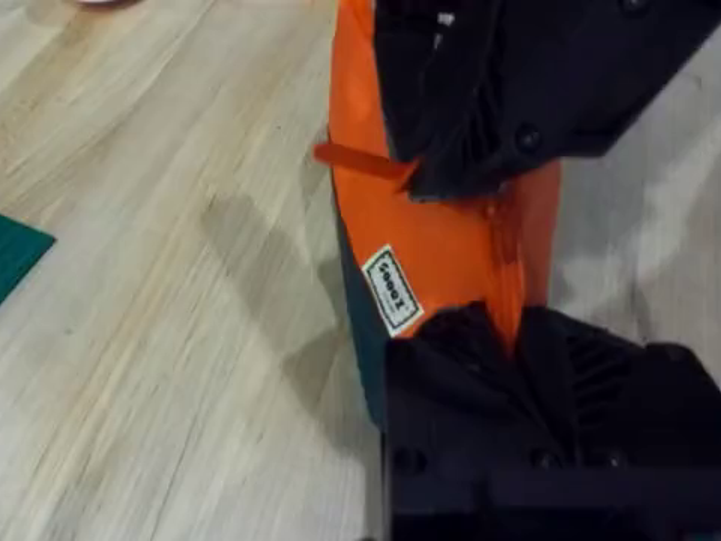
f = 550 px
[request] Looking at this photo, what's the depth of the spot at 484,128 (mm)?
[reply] Approximately 147 mm.
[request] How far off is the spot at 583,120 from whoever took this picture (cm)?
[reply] 12.5 cm or so.
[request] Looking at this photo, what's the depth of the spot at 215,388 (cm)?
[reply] Looks like 26.3 cm.
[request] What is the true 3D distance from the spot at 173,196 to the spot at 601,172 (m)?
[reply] Roughly 0.253 m in a straight line.
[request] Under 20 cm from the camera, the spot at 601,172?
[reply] nope
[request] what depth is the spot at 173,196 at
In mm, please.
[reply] Roughly 322 mm from the viewpoint.
